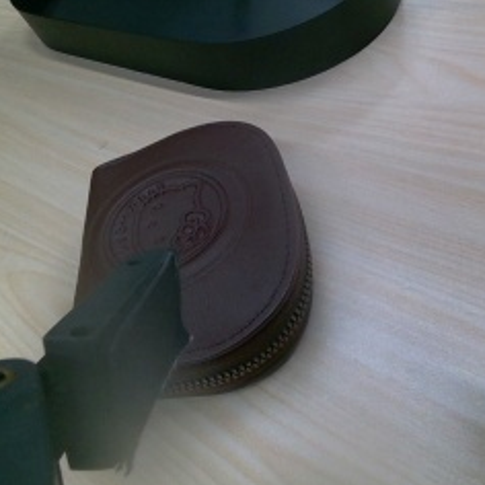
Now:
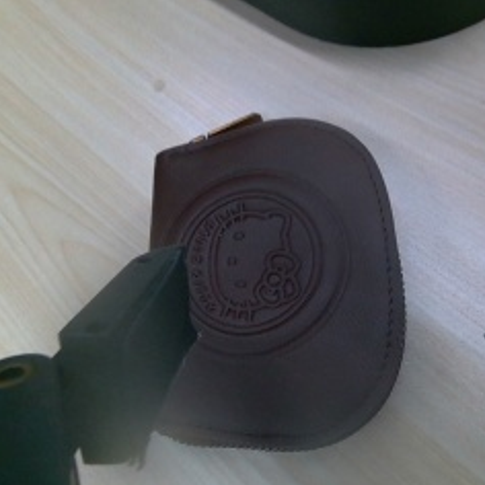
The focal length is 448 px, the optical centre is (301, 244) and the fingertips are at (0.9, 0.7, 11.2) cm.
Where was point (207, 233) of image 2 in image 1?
[130, 210]
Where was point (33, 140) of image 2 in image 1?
out of view
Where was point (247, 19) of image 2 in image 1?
[175, 89]
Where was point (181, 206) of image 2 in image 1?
[109, 199]
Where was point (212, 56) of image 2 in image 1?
[147, 117]
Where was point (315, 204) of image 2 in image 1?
[222, 172]
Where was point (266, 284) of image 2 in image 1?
[181, 235]
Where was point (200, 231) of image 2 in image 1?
[125, 209]
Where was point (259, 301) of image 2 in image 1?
[175, 248]
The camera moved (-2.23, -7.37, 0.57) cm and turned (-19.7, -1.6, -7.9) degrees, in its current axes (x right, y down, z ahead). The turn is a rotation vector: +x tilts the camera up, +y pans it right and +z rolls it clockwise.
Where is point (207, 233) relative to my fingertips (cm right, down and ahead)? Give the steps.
In image 1: (130, 210)
Lens distortion: small
With the camera's turn undone = (130, 210) rotated by (19.7, 1.6, 7.9) degrees = (146, 20)
Disparity in y = 20 − 233 = -213 px
Pixels from centre = 20 − 244 = -224 px
Depth = (focal length × move down − pixels from centre × move ahead) ÷ disparity = (448 × (-7.37) − (-224) × 0.57) ÷ (-213) = (-3301.76 − (-127.68)) ÷ (-213) = -3174.08 ÷ (-213) = 14.9 cm
Right of the camera = (x − centre x) × depth ÷ focal length = (207 − 301) × 14.9 ÷ 448 = -3.1 cm
Down from the camera = (y − centre y) × depth ÷ focal length = (233 − 244) × 14.9 ÷ 448 = -0.4 cm
Offset = (right, down, depth) − fingertips = (-3.1, -0.4, 14.9) − (0.9, 0.7, 11.2) = (-4.0, -1.1, 3.7) cm
Between the fingers? no
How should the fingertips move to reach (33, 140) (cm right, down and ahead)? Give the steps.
In image 1: out of view, so can't triangulate
Depth ≈ 21.1 cm
Right of the camera = (x − centre x) × depth ÷ focal length = (33 − 301) × 21.1 ÷ 448 = -12.6 cm
Down from the camera = (y − centre y) × depth ÷ focal length = (140 − 244) × 21.1 ÷ 448 = -4.9 cm
Offset = (right, down, depth) − fingertips = (-12.6, -4.9, 21.1) − (0.9, 0.7, 11.2) = (-13.5, -5.6, 9.9) cm
Between the fingers? no
